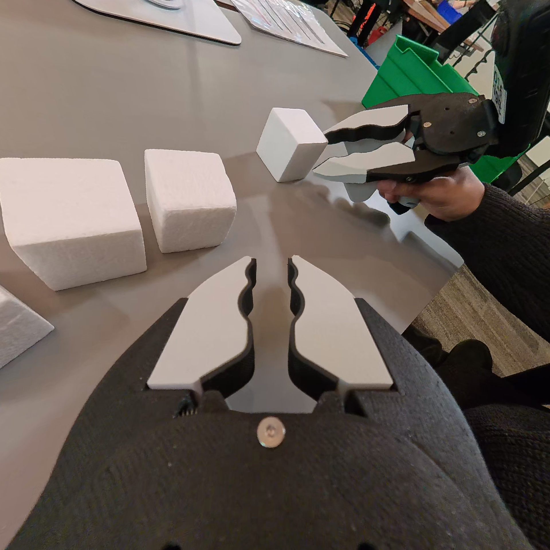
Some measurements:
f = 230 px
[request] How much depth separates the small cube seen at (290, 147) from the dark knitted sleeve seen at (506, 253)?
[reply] The gap is 42 mm.
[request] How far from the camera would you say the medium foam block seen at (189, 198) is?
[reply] Around 141 mm.
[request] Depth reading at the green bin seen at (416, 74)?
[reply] Looks like 385 mm.
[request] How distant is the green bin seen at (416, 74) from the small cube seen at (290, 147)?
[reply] Around 344 mm, point to point.
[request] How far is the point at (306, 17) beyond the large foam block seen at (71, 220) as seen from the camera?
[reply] The point at (306, 17) is 463 mm farther back.
